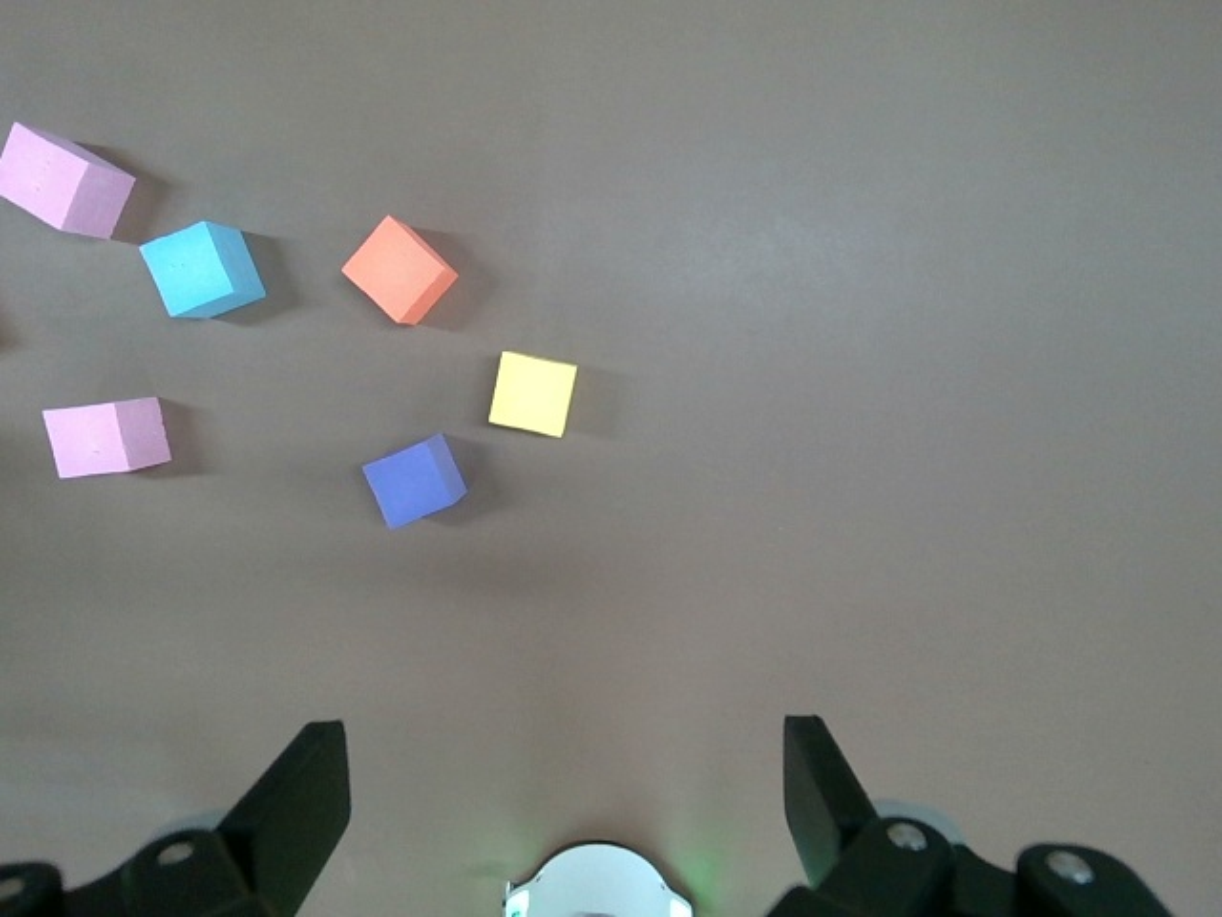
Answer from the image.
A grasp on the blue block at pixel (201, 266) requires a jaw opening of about 0.078 m.
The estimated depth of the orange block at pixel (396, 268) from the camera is 0.598 m.
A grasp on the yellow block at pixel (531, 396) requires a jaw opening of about 0.063 m.
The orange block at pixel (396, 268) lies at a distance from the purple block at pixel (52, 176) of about 0.283 m.
